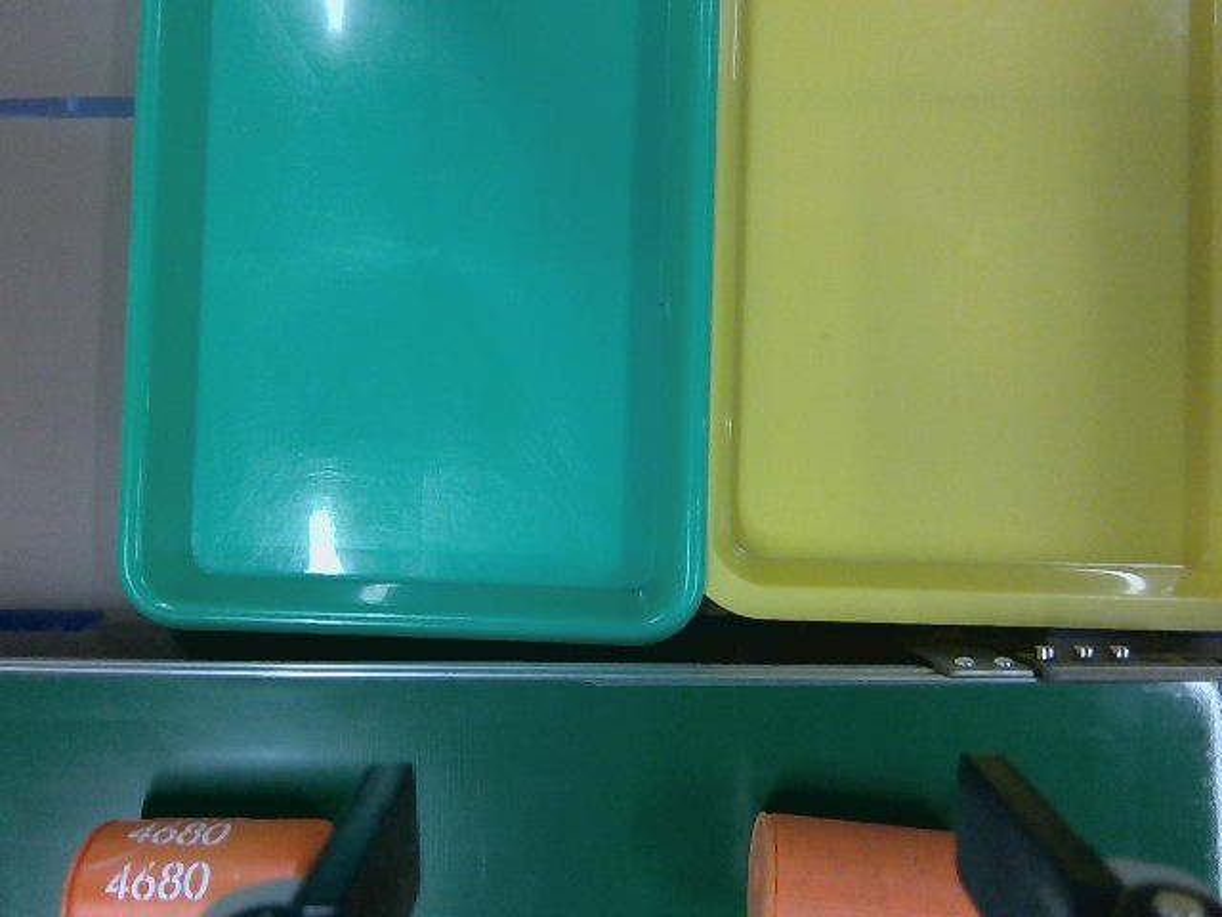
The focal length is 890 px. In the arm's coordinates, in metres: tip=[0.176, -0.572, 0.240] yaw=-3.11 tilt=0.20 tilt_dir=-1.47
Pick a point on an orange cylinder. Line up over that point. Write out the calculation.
Orange cylinder: pixel (816, 868)
Spot straight below the gripper: (654, 642)
Offset right in the image: about 0.053 m
Offset up in the image: about -0.072 m
Image right, in the arm's axes = (cos(yaw), sin(yaw)) = (cos(-3.11), sin(-3.11)) = (-1.000, -0.032)
Image up, in the arm's axes = (-sin(yaw), cos(yaw)) = (0.032, -1.000)
Move = offset right * image right + offset up * image up = 0.053 * (-1.000, -0.032) + (-0.072) * (0.032, -1.000) = (-0.055, 0.070) m
Target = tip + move = (0.176, -0.572) + (-0.055, 0.070) = (0.121, -0.502) m
Distance to move = sqrt((-0.055)^2 + 0.070^2) = 0.089 m
Lined up to begin with (within 0.02 m)? 0.089 >= 0.02, so no
